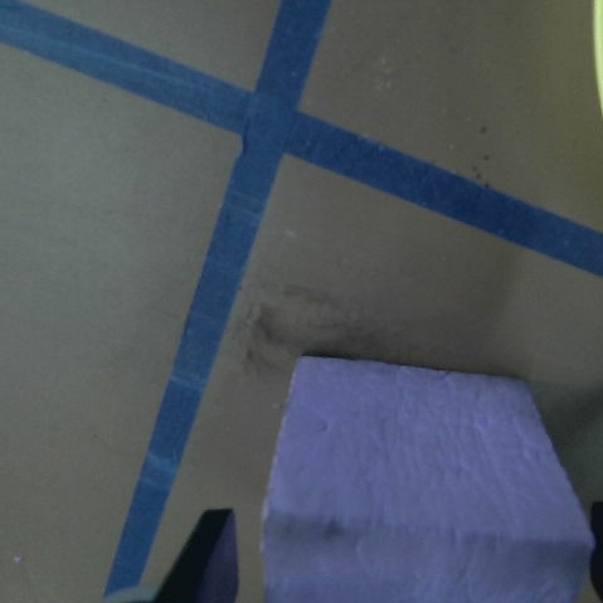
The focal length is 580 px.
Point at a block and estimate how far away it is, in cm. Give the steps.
Position in the image: (419, 490)
Edges: (270, 480), (568, 480)
Span in the image = 568 - 270 = 298 px
Physical span ≈ 6.3 cm
Depth = focal length * physical span / span in the image = 580 * 6.3 / 298 = 12.3 cm
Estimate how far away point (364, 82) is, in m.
0.133
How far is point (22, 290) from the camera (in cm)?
15.6
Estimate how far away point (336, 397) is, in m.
0.142
